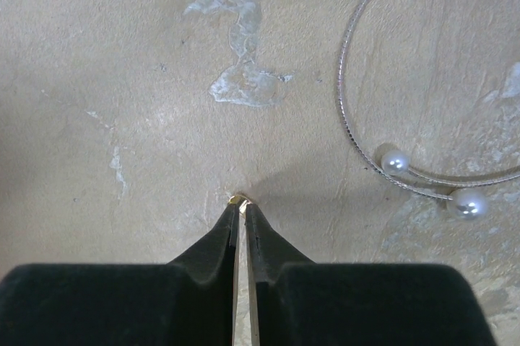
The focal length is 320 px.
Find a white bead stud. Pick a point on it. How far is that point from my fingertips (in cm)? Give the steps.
Where the fingertips would meet: at (242, 210), depth ≈ 15.0 cm
White bead stud: at (468, 205), depth ≈ 14.6 cm
Forward = object depth − fingertip depth = 14.6 − 15.0 = -0.4 cm
Right of the fingertips ≈ 10.6 cm
Down from the fingertips ≈ -0.3 cm
Total distance = √(forward² + right² + down²) = √((-0.4)² + 10.6² + (-0.3)²) = 10.6 cm
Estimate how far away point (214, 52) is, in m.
0.141
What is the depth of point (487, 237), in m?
0.151
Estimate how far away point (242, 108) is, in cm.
14.8
